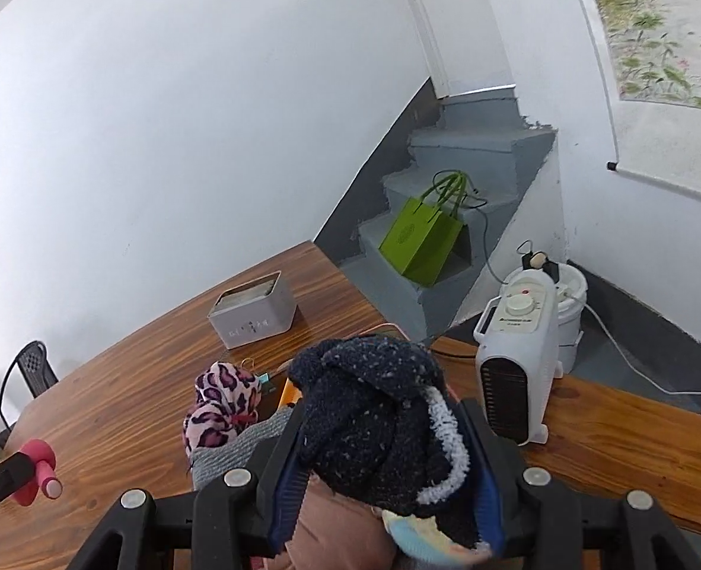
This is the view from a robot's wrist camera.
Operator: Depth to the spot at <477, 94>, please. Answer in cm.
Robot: Around 146.4 centimeters
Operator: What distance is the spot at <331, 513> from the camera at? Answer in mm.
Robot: Around 142 millimeters
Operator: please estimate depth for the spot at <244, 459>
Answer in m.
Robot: Around 0.165 meters
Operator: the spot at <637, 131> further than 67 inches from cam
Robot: Nope
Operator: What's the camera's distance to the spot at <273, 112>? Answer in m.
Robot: Around 1.682 meters
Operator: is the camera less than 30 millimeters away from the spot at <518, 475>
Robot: Nope
